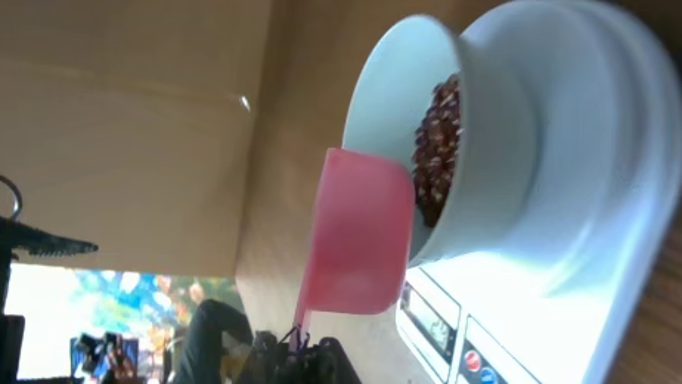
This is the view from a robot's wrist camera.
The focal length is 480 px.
Can you tell if pixel <676, 257> is more than 10 centimeters away from the camera? Yes or no? Answer: Yes.
Let me know the depth of pixel <521, 14>. Answer: 22.1 centimeters.
Could you tell me how far apart pixel <676, 257> and pixel <651, 188> really are? Answer: 3.3 centimeters.
Tell me the distance from the camera to pixel <222, 133>. Answer: 99.2 centimeters.
Tell me the distance from the camera to pixel <614, 49>. Answer: 18.6 centimeters.
What distance separates pixel <421, 282> from the camera? Answer: 31.6 centimeters.
Tell me the distance from the viewpoint to pixel <464, 175>. Answer: 18.0 centimeters.
